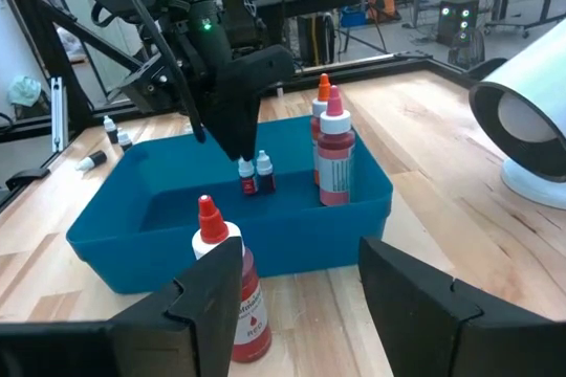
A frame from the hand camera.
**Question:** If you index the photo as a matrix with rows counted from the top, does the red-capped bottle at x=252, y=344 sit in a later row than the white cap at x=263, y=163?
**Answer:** yes

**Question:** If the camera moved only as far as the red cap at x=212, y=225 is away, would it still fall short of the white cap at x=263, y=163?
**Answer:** yes

